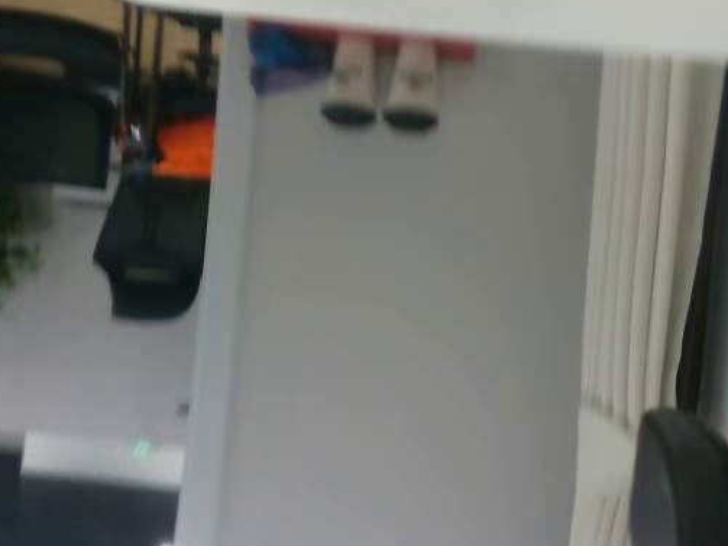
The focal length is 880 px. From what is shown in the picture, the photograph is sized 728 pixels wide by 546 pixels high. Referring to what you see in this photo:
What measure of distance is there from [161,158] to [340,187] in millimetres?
2188

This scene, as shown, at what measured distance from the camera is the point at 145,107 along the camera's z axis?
3595 mm

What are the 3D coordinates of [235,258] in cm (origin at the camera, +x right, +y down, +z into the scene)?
(-23.1, -2.6, 160.6)

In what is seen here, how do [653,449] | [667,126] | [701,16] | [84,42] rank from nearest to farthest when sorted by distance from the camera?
[653,449] < [701,16] < [667,126] < [84,42]

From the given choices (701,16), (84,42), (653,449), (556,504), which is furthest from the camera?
(84,42)

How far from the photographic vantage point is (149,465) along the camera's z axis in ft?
13.713

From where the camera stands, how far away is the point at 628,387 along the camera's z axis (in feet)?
4.002

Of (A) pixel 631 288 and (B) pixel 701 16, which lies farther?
(A) pixel 631 288

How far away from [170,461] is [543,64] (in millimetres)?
3165

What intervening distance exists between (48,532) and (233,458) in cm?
310.3

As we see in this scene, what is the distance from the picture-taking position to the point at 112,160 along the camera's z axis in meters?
3.585

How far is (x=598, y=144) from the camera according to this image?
1379mm

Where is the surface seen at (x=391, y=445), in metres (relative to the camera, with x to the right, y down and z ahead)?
(0.048, 0.302, 1.548)

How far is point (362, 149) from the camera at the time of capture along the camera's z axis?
1.572 metres

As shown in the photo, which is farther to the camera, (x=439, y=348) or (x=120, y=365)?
(x=120, y=365)

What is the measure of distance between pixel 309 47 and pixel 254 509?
82.2 centimetres

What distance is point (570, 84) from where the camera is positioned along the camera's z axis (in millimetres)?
1509

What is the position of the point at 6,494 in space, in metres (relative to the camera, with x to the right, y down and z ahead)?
(-1.691, 1.053, 4.331)

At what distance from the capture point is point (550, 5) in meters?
0.524

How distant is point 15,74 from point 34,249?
45.86 inches

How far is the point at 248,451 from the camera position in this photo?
158.6 cm

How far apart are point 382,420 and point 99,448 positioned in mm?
3013

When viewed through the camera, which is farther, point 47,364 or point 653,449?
point 47,364
